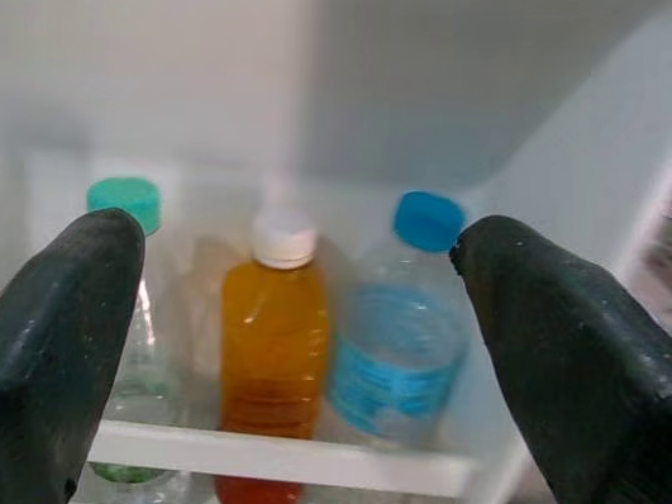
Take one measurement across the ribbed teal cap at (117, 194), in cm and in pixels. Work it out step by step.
Physical size ≈ 3.0 cm
Edges: (94, 185), (159, 212)
Apparent size = √((159 − 94)² + (212 − 185)²) = 70 px
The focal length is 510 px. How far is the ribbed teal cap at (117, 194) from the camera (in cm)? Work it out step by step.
Distance from the camera = focal length × physical size ÷ apparent size = 510 × 3.0 ÷ 70 = 21.9 cm
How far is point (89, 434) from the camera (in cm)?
7.4
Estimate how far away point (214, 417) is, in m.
0.295
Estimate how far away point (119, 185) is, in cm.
22.5
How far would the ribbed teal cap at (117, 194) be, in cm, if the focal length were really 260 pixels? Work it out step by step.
Distance from the camera = focal length × physical size ÷ apparent size = 260 × 3.0 ÷ 70 = 11.1 cm
